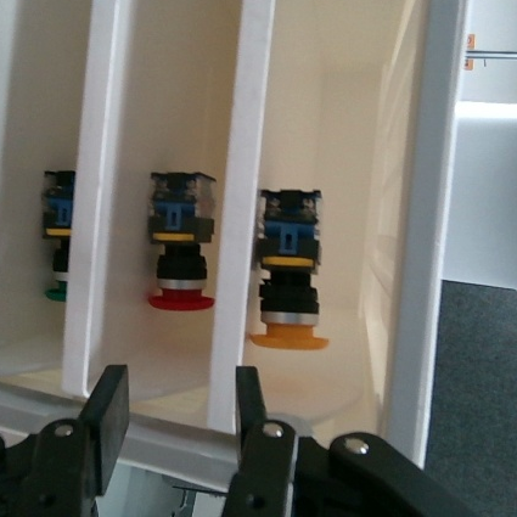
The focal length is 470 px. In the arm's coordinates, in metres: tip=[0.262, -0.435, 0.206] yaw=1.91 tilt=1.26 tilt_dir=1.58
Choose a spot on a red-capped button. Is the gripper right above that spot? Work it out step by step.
Red-capped button: pixel (181, 252)
Spot straight below the gripper: (50, 377)
Offset right in the image ≈ 0.104 m
Offset up in the image ≈ 0.007 m
Image right, in the arm's axes = (cos(yaw), sin(yaw)) = (cos(1.91), sin(1.91)) = (-0.333, 0.943)
Image up, in the arm's axes = (-sin(yaw), cos(yaw)) = (-0.943, -0.333)
Move = offset right × image right + offset up × image up = 0.104 × (-0.333, 0.943) + 0.007 × (-0.943, -0.333) = (-0.041, 0.096) m
Goal = tip + move = (0.262, -0.435) + (-0.041, 0.096) = (0.221, -0.339) m
Length of the move = √((-0.041)² + 0.096²) = 0.104 m
Lined up (within 0.02 m)? 0.104 ≥ 0.02, so no
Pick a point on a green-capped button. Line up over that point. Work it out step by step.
Green-capped button: pixel (57, 237)
Spot straight below the gripper: (50, 377)
Offset right in the image ≈ 0.095 m
Offset up in the image ≈ 0.011 m
Image right, in the arm's axes = (cos(yaw), sin(yaw)) = (cos(1.91), sin(1.91)) = (-0.333, 0.943)
Image up, in the arm's axes = (-sin(yaw), cos(yaw)) = (-0.943, -0.333)
Move = offset right × image right + offset up × image up = 0.095 × (-0.333, 0.943) + 0.011 × (-0.943, -0.333) = (-0.042, 0.086) m
Goal = tip + move = (0.262, -0.435) + (-0.042, 0.086) = (0.220, -0.349) m
Length of the move = √((-0.042)² + 0.086²) = 0.096 m
Lined up already (within 0.02 m)? 0.096 ≥ 0.02, so no
